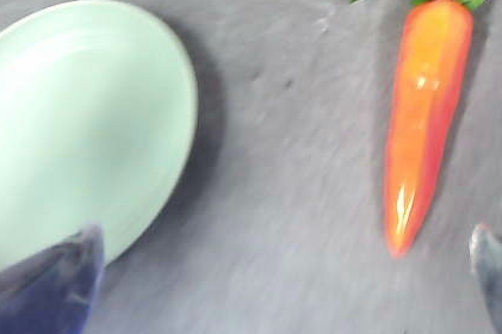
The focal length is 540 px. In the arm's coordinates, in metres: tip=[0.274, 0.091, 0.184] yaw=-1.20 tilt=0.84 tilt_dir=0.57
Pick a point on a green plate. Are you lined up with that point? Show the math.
Green plate: pixel (61, 131)
Where the gripper would land if lowered straight down: (357, 321)
Offset right in the image ~ -0.198 m
Offset up in the image ~ 0.128 m
Image right, in the arm's axes = (cos(yaw), sin(yaw)) = (cos(-1.20), sin(-1.20)) = (0.362, -0.932)
Image up, in the arm's axes = (-sin(yaw), cos(yaw)) = (0.932, 0.362)
Move = offset right * image right + offset up * image up = -0.198 * (0.362, -0.932) + 0.128 * (0.932, 0.362) = (0.048, 0.231) m
Goal = tip + move = (0.274, 0.091) + (0.048, 0.231) = (0.322, 0.322) m
Length of the move = sqrt(0.048**2 + 0.231**2) = 0.236 m
Lined up (within 0.02 m)? 0.236 >= 0.02, so no
